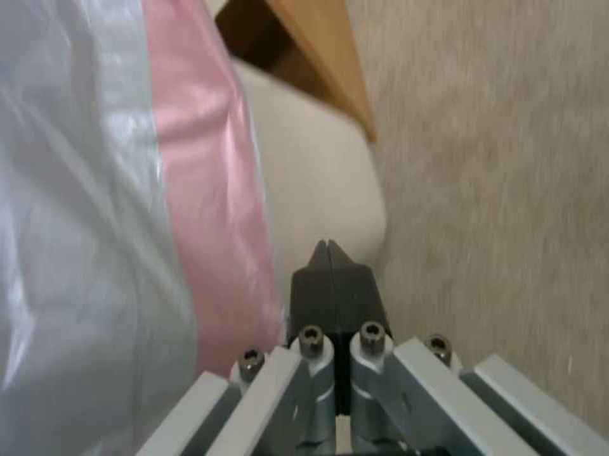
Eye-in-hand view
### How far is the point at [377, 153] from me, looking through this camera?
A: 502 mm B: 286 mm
A

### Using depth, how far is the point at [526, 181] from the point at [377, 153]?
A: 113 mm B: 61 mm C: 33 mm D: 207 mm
D

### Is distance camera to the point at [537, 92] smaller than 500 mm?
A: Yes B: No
A

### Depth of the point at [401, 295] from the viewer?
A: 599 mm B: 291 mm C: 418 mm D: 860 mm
C

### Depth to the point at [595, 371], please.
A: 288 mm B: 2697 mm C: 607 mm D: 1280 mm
A

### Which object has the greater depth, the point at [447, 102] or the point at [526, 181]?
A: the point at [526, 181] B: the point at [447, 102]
B

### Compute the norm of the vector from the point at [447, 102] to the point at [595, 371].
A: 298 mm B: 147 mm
A

